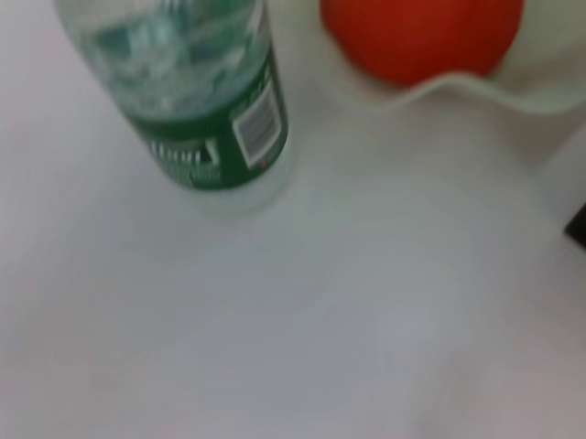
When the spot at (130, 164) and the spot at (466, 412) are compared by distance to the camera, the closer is the spot at (466, 412).
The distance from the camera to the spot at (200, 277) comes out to 24 cm.
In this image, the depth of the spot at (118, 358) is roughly 24 cm.
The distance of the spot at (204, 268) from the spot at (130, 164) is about 7 cm.
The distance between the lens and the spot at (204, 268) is 24 cm.
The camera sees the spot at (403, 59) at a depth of 23 cm.
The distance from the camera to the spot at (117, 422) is 23 cm.
